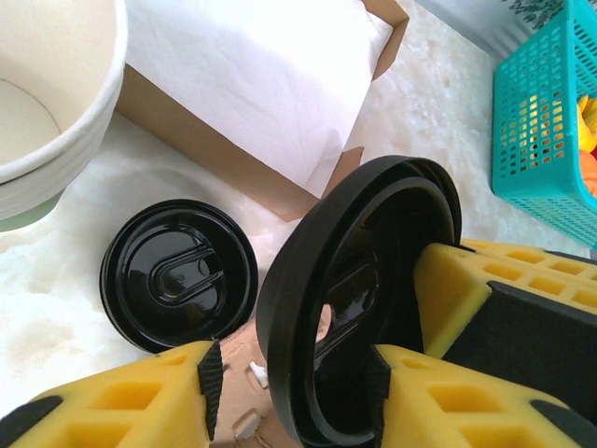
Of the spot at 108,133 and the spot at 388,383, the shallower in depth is the spot at 388,383.
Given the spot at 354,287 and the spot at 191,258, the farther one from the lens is the spot at 191,258.
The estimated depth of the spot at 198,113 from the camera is nine inches.
